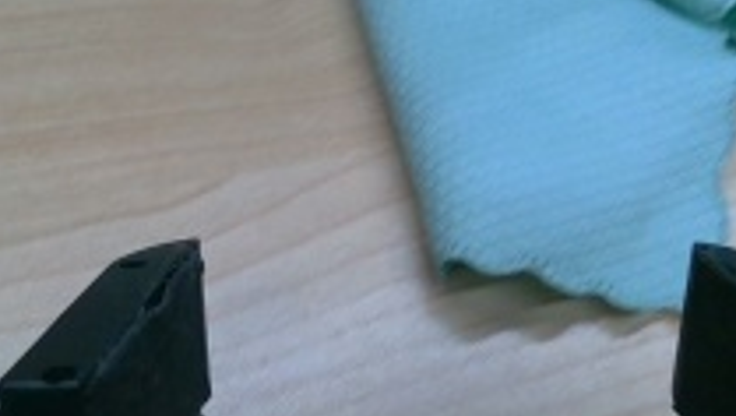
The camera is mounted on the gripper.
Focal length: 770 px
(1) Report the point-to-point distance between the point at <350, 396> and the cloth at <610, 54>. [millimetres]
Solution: 87 mm
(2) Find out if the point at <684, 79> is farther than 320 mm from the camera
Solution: no
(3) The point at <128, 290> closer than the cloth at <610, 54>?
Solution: yes
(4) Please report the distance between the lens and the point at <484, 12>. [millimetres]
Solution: 162 mm
